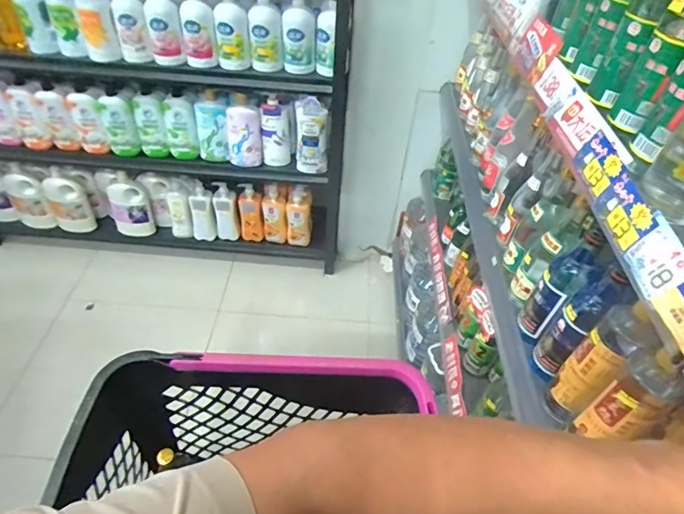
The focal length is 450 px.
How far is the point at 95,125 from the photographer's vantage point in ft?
4.683

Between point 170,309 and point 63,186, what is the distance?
59.4 cm

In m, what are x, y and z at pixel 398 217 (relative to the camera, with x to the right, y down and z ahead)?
(0.234, -0.163, 1.860)

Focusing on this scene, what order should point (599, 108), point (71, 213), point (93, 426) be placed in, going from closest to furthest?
point (599, 108) < point (93, 426) < point (71, 213)

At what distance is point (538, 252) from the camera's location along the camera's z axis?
0.743m

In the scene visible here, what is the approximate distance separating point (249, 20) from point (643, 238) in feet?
3.701

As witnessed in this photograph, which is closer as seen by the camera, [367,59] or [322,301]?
[367,59]

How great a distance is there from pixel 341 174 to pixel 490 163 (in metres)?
0.802

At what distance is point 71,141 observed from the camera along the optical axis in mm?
1467

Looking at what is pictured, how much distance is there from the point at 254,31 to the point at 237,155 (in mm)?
442

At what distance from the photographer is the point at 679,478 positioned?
226 mm

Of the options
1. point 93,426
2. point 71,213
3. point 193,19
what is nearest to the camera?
point 93,426

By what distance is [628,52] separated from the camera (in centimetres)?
54.3

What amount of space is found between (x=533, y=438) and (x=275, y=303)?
1.782 m

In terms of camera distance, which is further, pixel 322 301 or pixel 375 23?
pixel 322 301

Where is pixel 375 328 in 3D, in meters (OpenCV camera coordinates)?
(0.130, 0.281, 1.765)

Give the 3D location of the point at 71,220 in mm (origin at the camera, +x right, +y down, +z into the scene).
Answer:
(-1078, -145, 1795)

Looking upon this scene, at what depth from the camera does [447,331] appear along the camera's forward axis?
1188 mm

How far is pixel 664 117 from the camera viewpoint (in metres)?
0.478

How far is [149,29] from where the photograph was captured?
1147mm

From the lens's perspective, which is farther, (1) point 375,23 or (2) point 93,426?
(1) point 375,23

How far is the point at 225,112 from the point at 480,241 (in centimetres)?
87.9

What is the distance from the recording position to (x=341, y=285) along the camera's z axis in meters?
1.928
